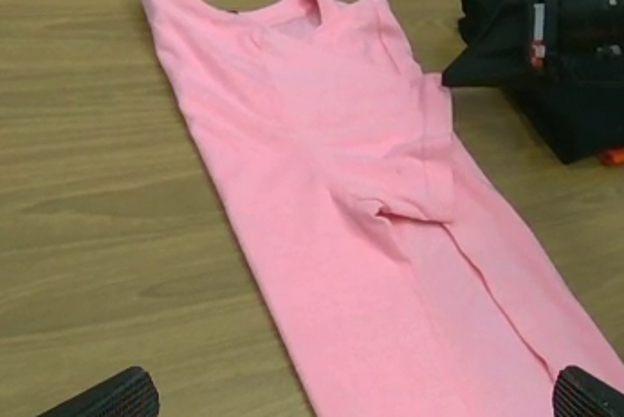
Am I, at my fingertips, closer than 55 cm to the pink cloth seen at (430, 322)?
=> yes
